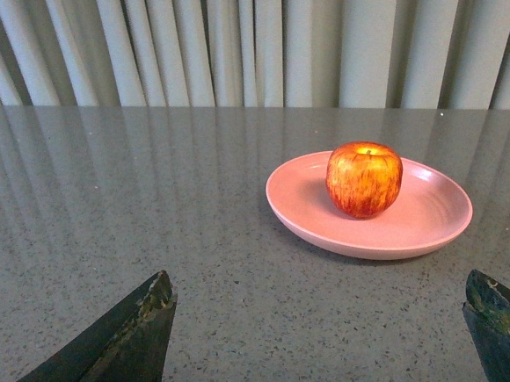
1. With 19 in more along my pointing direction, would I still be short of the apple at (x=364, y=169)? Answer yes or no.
No
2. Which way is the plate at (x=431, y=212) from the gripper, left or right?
Right
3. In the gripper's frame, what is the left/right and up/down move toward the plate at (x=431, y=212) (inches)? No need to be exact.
Right: 6 in and down: 4 in
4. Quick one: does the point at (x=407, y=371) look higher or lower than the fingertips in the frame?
Lower
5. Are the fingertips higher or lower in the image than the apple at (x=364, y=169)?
Lower
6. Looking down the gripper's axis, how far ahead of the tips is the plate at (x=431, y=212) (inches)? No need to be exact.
Approx. 9 in
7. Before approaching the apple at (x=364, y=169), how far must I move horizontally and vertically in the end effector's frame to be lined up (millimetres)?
Right: 63 mm and down: 58 mm
